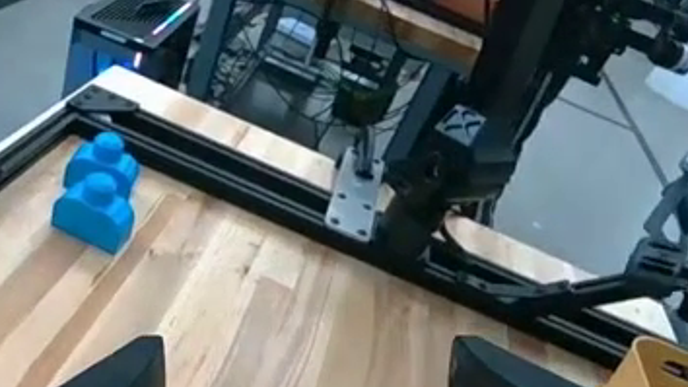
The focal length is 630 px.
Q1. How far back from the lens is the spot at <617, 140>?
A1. 4.33 m

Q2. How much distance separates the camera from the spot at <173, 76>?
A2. 1.90 m

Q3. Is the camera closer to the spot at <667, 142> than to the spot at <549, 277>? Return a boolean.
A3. false

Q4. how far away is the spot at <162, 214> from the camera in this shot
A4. 0.59 m

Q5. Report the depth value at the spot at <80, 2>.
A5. 3.11 m

